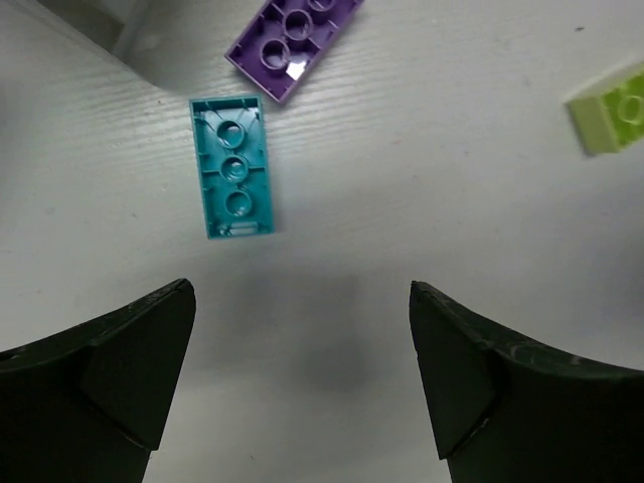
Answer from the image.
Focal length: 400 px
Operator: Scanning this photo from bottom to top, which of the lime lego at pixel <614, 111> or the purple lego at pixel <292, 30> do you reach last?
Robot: the purple lego
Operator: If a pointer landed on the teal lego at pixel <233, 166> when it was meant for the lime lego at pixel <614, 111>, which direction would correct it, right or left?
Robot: right
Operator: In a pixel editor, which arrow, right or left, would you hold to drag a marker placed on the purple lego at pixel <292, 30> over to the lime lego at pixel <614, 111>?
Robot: right
